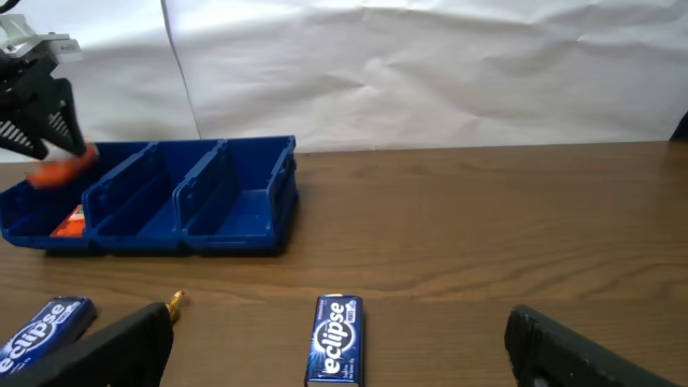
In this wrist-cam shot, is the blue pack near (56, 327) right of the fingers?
no
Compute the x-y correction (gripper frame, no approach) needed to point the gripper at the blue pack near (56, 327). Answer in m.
0.235 metres left / 0.155 metres down
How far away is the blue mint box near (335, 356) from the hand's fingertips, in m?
around 0.169 metres
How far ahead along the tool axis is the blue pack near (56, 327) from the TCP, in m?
around 0.122 metres
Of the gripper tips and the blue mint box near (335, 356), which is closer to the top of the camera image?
the gripper tips
